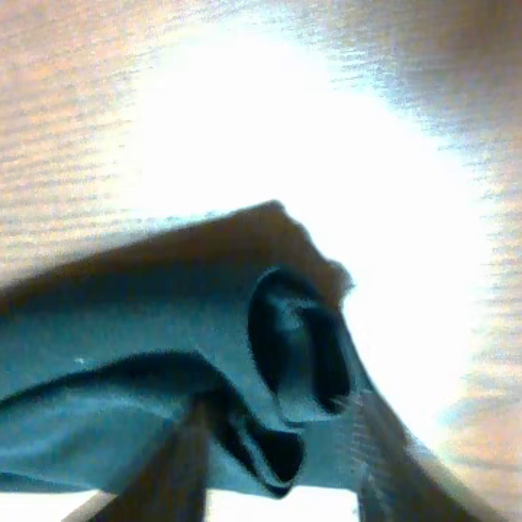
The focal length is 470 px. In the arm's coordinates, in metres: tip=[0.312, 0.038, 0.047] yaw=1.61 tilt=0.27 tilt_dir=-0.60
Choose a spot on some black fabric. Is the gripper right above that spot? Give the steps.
Black fabric: at (35, 408)
Spot straight below the gripper: (310, 255)
Gap right in the picture ≈ -0.109 m
Gap up in the picture ≈ -0.081 m
Picture right, in the arm's axes = (cos(yaw), sin(yaw)) = (cos(1.61), sin(1.61)) = (-0.039, 0.999)
Picture up, in the arm's axes = (-sin(yaw), cos(yaw)) = (-0.999, -0.039)
Move = gap right × picture right + gap up × picture up = -0.109 × (-0.039, 0.999) + (-0.081) × (-0.999, -0.039) = (0.085, -0.106) m
New position = tip + move = (0.312, 0.038) + (0.085, -0.106) = (0.397, -0.068) m
Length of the move = √(0.085² + (-0.106)²) = 0.136 m
Lined up (within 0.02 m)? 0.136 ≥ 0.02, so no
